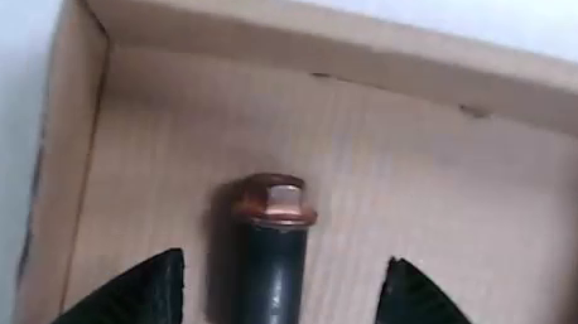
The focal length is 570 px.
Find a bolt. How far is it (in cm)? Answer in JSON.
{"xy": [274, 214], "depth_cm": 13.2}
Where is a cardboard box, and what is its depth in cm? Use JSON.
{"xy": [451, 154], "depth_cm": 14.4}
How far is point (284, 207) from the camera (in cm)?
13.3
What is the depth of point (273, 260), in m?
0.134
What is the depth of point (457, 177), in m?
0.145
